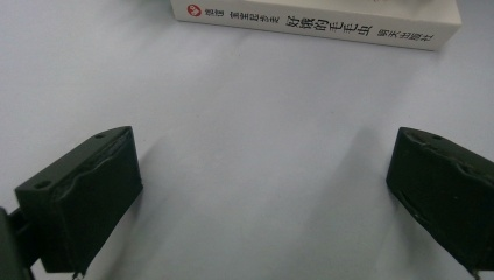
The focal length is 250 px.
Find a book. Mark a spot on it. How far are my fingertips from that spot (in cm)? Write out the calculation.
Where the fingertips would meet: pixel (269, 144), depth ~ 11.2 cm
Book: pixel (325, 20), depth ~ 11.3 cm
Forward = object depth - fingertip depth = 11.3 - 11.2 = 0.1 cm
Right of the fingertips ~ 2.5 cm
Down from the fingertips ~ -5.6 cm
Distance = sqrt(forward**2 + right**2 + down**2) = sqrt(0.1**2 + 2.5**2 + (-5.6)**2) = 6.1 cm
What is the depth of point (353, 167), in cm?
9.8
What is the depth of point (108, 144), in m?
0.07
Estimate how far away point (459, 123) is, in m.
0.11
